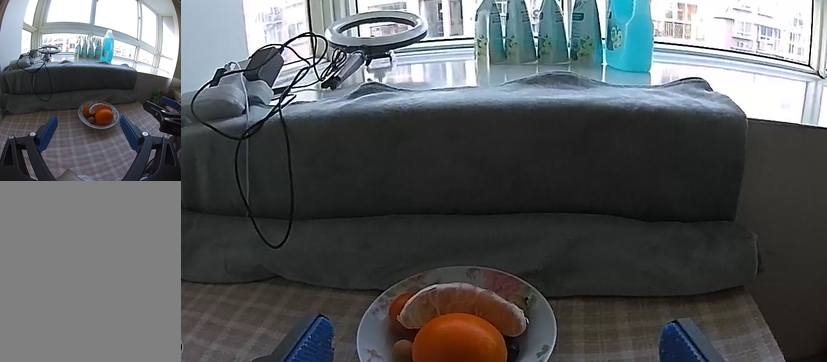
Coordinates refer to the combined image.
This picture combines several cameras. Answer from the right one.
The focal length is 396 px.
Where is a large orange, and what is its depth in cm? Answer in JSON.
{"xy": [458, 351], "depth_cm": 28.1}
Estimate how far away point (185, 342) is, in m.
0.342
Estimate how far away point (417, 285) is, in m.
0.401
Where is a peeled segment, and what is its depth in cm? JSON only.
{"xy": [471, 304], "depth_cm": 33.6}
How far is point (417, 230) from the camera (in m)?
0.431
